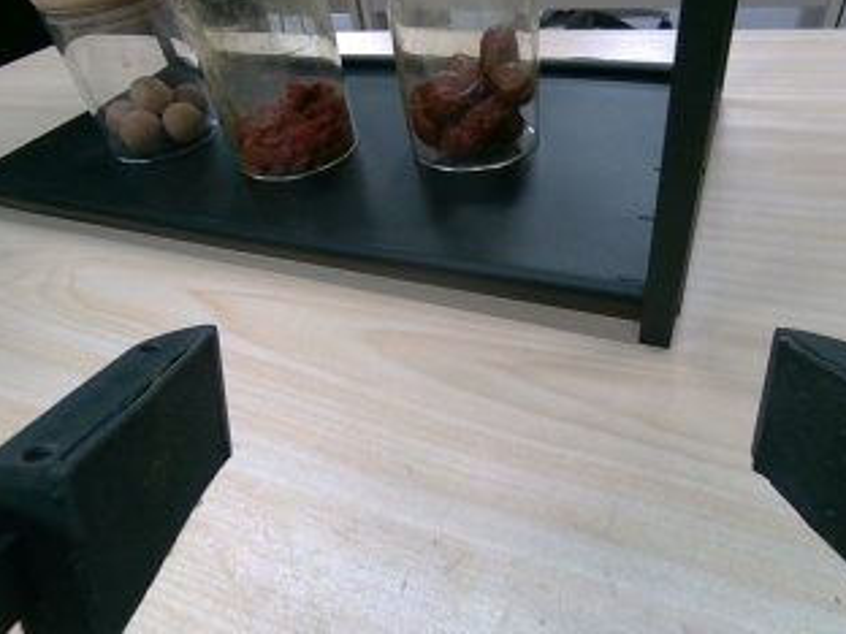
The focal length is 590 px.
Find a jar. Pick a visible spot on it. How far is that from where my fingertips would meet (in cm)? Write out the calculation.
Where the fingertips would meet: at (482, 343), depth ≈ 11.2 cm
Jar: at (467, 25), depth ≈ 23.4 cm
Forward = object depth - fingertip depth = 23.4 - 11.2 = 12.2 cm
Right of the fingertips ≈ 0.4 cm
Down from the fingertips ≈ -12.0 cm
Straight-line distance = sqrt(forward^2 + right^2 + down^2) = sqrt(12.2^2 + 0.4^2 + (-12.0)^2) = 17.1 cm
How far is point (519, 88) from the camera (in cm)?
25.7
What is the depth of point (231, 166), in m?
0.32
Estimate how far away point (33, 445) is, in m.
0.06
